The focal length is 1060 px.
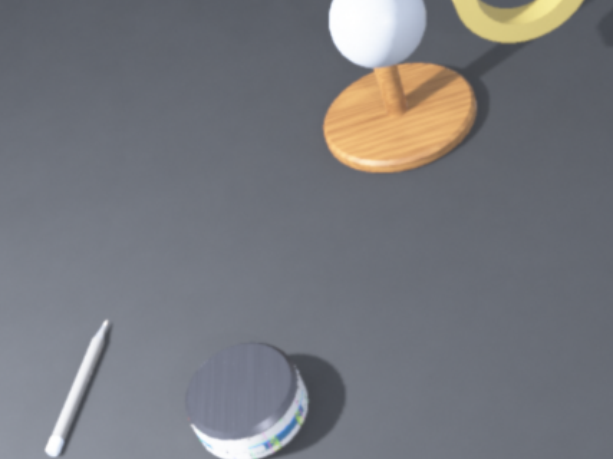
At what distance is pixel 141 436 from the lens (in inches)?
31.05

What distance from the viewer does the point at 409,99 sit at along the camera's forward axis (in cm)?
95.6

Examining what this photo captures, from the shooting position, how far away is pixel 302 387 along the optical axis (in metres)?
0.755

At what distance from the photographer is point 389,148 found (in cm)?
91.7

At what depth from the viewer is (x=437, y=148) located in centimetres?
90.4

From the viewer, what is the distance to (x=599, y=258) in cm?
79.1

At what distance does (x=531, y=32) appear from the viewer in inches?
34.77

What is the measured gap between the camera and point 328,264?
861 millimetres

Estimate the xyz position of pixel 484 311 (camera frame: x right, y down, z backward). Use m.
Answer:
(0.131, 0.061, -0.785)

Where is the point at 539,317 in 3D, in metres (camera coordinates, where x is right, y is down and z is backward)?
(0.167, 0.063, -0.768)
